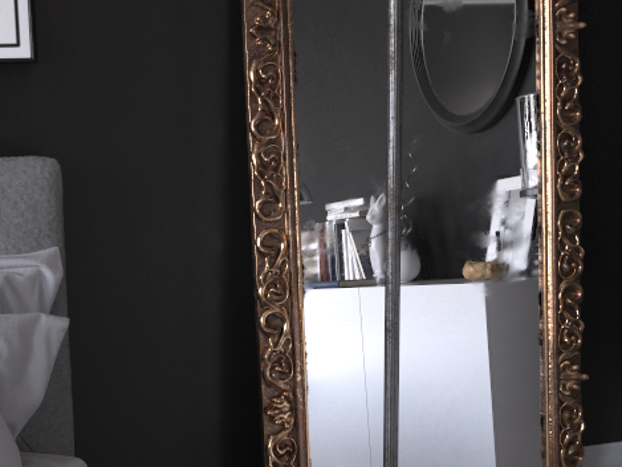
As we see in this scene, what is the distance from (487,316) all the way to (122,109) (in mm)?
1167

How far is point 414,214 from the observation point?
10.7ft

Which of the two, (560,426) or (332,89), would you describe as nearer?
(332,89)

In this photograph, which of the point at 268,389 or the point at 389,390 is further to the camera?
the point at 268,389

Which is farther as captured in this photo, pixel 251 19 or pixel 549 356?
pixel 549 356

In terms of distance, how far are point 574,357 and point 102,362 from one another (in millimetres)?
1366

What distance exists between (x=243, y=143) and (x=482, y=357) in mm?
902

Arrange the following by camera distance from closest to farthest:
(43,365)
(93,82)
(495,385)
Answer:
1. (43,365)
2. (93,82)
3. (495,385)

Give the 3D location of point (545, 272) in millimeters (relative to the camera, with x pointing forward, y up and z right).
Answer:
(3413, -115, 655)

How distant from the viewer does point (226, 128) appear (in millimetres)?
3144

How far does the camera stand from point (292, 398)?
311 centimetres

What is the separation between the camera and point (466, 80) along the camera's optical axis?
3312 mm

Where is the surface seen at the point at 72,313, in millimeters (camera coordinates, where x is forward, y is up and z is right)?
(3026, -207, -622)

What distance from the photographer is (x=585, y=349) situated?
3.69m

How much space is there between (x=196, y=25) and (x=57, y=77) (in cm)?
39

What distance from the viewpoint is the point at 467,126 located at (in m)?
3.32

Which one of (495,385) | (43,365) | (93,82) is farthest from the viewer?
(495,385)

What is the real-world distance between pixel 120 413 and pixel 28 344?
66 centimetres

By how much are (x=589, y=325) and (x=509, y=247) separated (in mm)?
479

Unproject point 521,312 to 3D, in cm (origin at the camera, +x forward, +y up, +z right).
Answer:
(340, -23, 59)

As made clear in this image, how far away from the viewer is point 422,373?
3.29 m

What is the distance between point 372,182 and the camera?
3.21 metres

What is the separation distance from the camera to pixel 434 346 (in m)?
3.30
